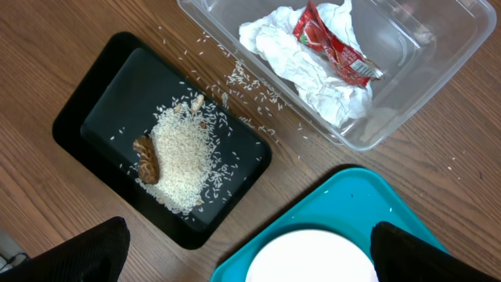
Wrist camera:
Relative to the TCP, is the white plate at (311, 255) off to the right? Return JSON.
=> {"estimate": true}
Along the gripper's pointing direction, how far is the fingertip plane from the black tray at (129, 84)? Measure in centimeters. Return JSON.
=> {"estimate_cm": 30.3}
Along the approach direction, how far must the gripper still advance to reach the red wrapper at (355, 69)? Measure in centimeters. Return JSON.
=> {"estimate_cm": 23.7}
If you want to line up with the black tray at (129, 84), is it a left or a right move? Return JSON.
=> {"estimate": "left"}
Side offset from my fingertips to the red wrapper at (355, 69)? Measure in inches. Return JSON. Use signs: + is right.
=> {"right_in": 4.8}
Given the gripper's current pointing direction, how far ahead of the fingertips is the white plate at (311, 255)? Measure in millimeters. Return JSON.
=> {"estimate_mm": 183}
